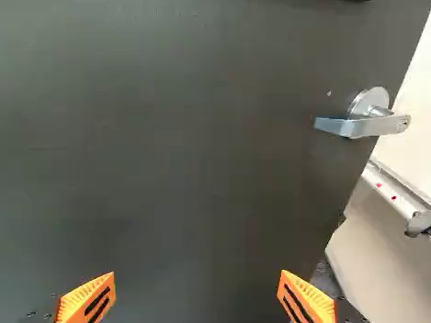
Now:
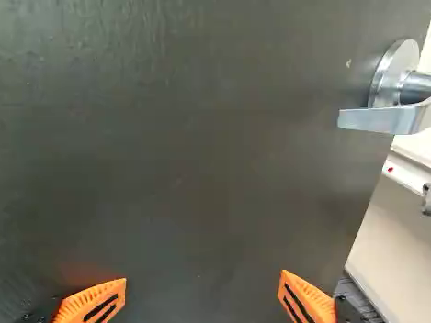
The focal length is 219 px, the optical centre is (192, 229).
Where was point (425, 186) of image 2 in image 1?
[414, 214]
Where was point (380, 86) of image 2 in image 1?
[352, 112]
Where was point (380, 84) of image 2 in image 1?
[352, 111]
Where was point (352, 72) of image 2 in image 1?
[331, 98]
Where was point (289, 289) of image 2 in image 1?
on the gripper
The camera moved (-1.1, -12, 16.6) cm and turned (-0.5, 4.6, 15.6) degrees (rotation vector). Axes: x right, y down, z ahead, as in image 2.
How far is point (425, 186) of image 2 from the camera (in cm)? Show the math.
Same point in image 1: (414, 214)
Lens distortion: too large to triangulate
Depth by eye ~ 56.8 cm
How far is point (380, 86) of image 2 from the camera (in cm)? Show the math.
Same point in image 1: (352, 112)
Lens distortion: too large to triangulate
Depth by eye ~ 20.7 cm
